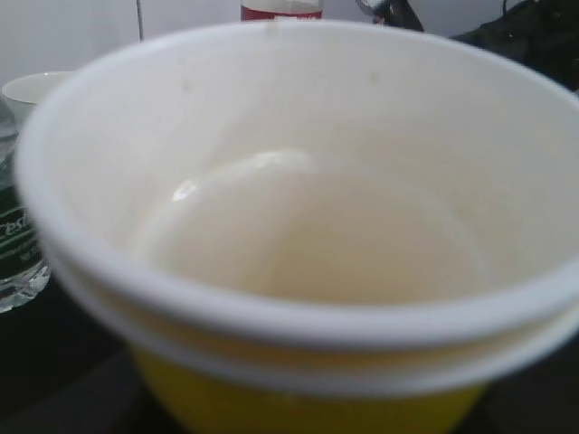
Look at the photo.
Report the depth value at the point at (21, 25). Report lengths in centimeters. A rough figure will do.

39 cm

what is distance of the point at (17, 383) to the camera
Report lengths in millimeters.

219 mm

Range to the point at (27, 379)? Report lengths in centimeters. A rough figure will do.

22 cm

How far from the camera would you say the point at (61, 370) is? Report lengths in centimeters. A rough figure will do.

23 cm

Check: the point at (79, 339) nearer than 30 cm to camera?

yes

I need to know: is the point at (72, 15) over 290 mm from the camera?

yes

